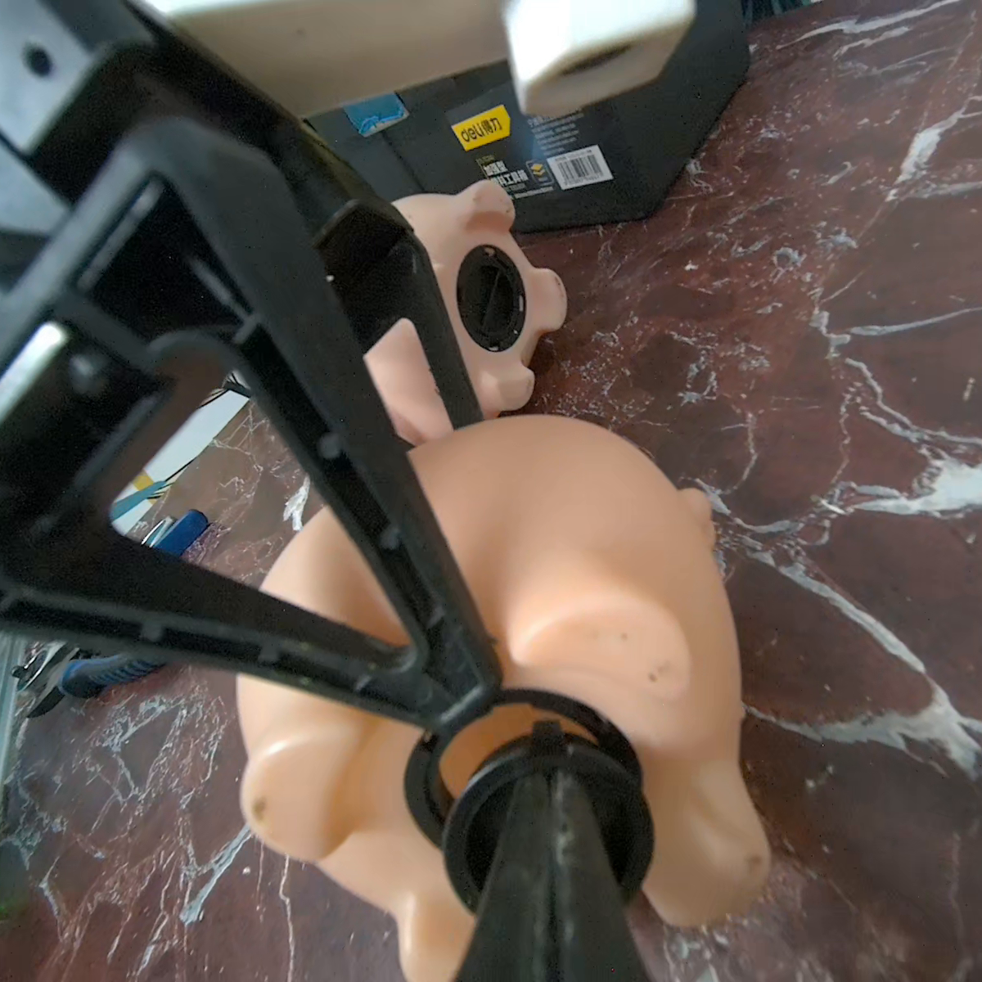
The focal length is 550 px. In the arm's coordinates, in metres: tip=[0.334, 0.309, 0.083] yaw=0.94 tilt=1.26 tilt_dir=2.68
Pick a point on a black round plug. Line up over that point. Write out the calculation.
Black round plug: pixel (478, 831)
Going straight down, the gripper lands at: (681, 879)
Error right in the picture ≈ -0.008 m
Error up in the picture ≈ -0.006 m, after correcting for the viewing angle (in raw pixels, the point is above the landing spot)
Picture right, in the arm's axes = (cos(yaw), sin(yaw)) = (cos(0.94), sin(0.94)) = (0.590, 0.808)
Picture up, in the arm's axes = (-sin(yaw), cos(yaw)) = (-0.808, 0.590)
Move = error right · picture right + error up · picture up = -0.008 · (0.590, 0.808) + (-0.006) · (-0.808, 0.590) = (0.000, -0.010) m
Target = tip + move = (0.334, 0.309) + (0.000, -0.010) = (0.334, 0.299) m
Distance to move = √(0.000² + (-0.010)²) = 0.010 m
Already lined up (within 0.02 m)? 0.010 < 0.02, so yes
